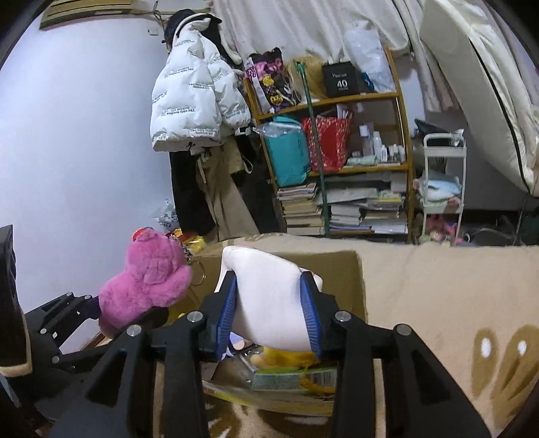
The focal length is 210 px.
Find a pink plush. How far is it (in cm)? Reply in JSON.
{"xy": [156, 276], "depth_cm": 13.6}
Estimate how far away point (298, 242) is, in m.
0.47
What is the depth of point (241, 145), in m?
1.08
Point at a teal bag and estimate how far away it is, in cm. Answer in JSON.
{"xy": [289, 151], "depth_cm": 89.0}
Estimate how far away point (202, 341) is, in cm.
6.6
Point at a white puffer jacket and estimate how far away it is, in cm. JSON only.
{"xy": [199, 107], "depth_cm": 67.7}
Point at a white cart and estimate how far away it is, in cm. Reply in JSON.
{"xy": [433, 151], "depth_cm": 53.9}
